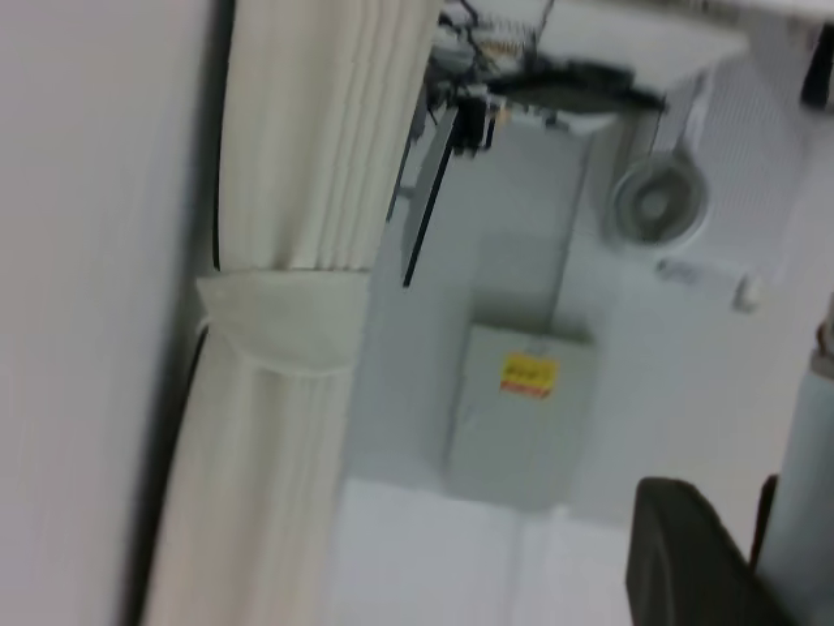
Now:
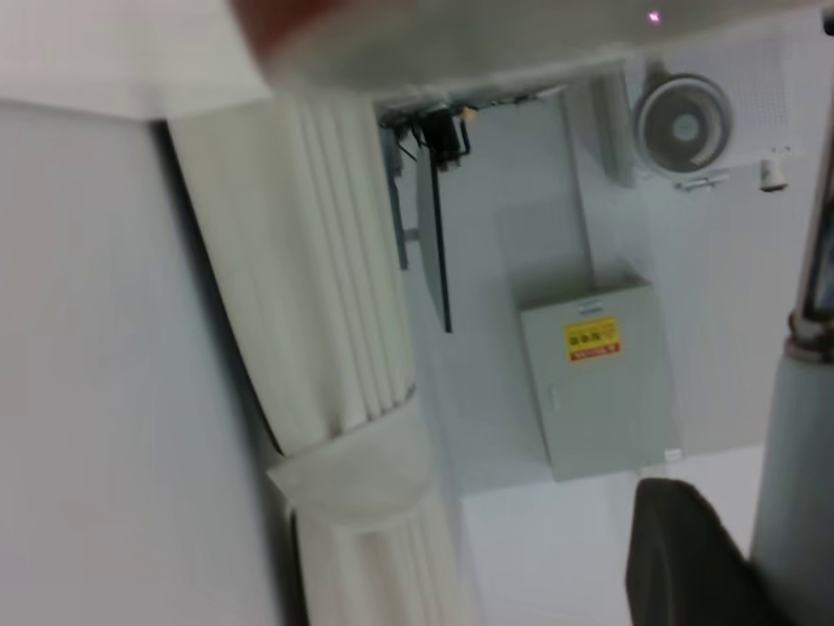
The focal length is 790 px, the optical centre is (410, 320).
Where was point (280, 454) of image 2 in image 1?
[216, 268]
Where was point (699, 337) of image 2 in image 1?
[623, 414]
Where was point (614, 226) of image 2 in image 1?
[588, 282]
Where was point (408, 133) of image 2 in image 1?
[442, 104]
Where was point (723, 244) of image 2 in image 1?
[678, 339]
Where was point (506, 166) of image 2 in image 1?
[513, 186]
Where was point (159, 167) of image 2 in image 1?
out of view
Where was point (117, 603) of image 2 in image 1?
[22, 264]
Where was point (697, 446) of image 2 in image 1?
[581, 515]
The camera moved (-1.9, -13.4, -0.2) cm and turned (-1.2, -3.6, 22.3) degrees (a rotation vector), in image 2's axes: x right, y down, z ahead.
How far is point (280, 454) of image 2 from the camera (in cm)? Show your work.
Match in image 1: (216, 268)
Lens distortion: small
Without the rotation = (216, 268) rotated by (1.2, 3.6, -22.3) degrees = (258, 320)
Parallax in y = 320 - 454 = -134 px
Pixels from centre = 320 - 320 = 0 px
Depth = (focal length × move down - pixels from centre × move ahead) / parallax = (790 × (-13.4) - 0 × (-0.2)) / (-134) = (-10586 - 0) / (-134) = -10586 / (-134) = 79.0 cm
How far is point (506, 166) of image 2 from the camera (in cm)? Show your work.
Match in image 1: (513, 186)
Lens distortion: small
Without the rotation = (513, 186) rotated by (1.2, 3.6, -22.3) degrees = (500, 129)
Parallax in y = 129 - 166 = -37 px
Pixels from centre = 129 - 320 = -191 px
Depth = (focal length × move down - pixels from centre × move ahead) / parallax = (790 × (-13.4) - (-191) × (-0.2)) / (-37) = (-10586 - 38.2) / (-37) = -10624.2 / (-37) = 287.1 cm
